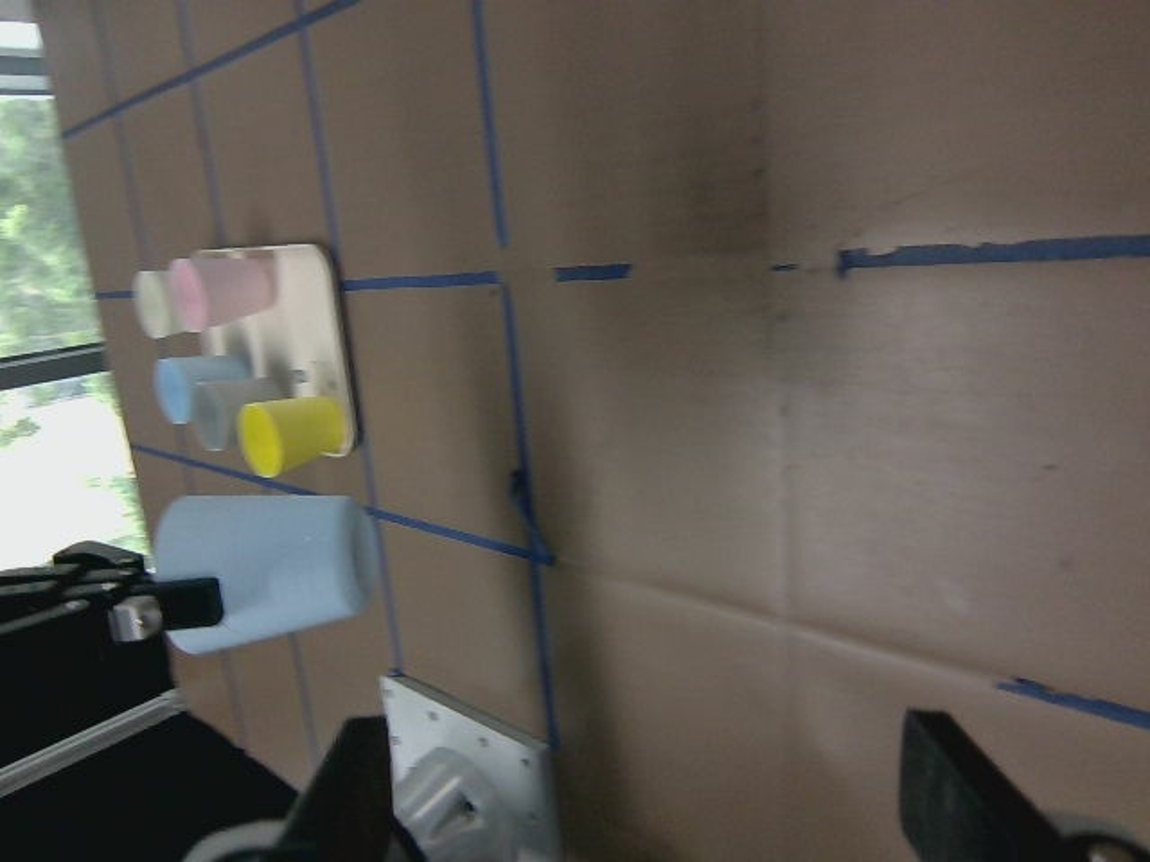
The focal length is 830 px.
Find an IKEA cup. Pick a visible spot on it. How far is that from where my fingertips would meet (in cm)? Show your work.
Where the fingertips would meet: at (641, 738), depth ≈ 16.0 cm
IKEA cup: at (290, 431), depth ≈ 81.1 cm
Ahead = object depth - fingertip depth = 81.1 - 16.0 = 65.1 cm
Right of the fingertips ≈ -29.9 cm
Down from the fingertips ≈ -5.4 cm
Straight-line distance = √(ahead² + right² + down²) = √(65.1² + (-29.9)² + (-5.4)²) = 71.8 cm
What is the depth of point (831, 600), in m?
0.528
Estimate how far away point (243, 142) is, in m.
0.875
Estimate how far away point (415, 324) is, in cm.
74.8
